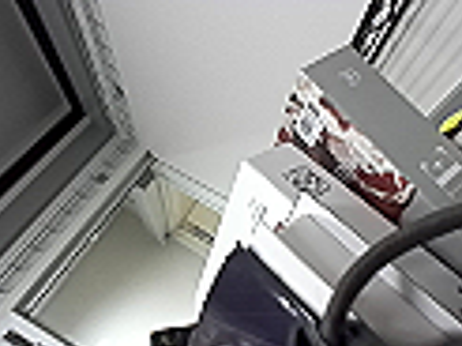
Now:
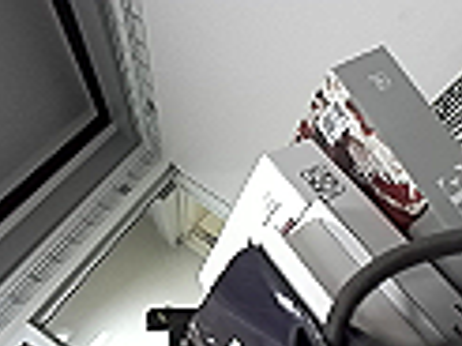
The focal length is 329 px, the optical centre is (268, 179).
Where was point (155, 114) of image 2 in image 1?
[126, 99]
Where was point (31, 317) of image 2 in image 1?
[16, 306]
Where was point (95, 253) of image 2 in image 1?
[78, 241]
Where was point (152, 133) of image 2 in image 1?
[125, 122]
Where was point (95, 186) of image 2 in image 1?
[73, 175]
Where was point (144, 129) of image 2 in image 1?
[117, 116]
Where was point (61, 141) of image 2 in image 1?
[38, 135]
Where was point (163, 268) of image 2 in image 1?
[154, 264]
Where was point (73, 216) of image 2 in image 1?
[53, 205]
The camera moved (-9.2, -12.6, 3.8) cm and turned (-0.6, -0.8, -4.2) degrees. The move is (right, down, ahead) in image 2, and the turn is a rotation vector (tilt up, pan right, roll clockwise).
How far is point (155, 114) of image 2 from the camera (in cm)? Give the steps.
In image 1: (126, 99)
Lens distortion: small
With the camera's turn undone = (126, 99) rotated by (0.6, 0.8, 4.2) degrees = (137, 86)
Shift in y = 86 - 114 = -28 px
Pixels from centre = 86 - 179 = -93 px
Depth = (focal length * move down - pixels from centre * move ahead) / shift = (329 * (-12.6) - (-93) * 3.8) / (-28) = (-4145.4 - (-353.4)) / (-28) = -3792 / (-28) = 135.4 cm
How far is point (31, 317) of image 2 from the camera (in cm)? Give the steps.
In image 1: (16, 306)
Lens distortion: small
With the camera's turn undone = (16, 306) rotated by (0.6, 0.8, 4.2) degrees = (16, 282)
Shift in y = 282 - 317 = -35 px
Pixels from centre = 282 - 179 = 103 px
Depth = (focal length * move down - pixels from centre * move ahead) / shift = (329 * (-12.6) - 103 * 3.8) / (-35) = (-4145.4 - 391.4) / (-35) = -4536.8 / (-35) = 129.6 cm
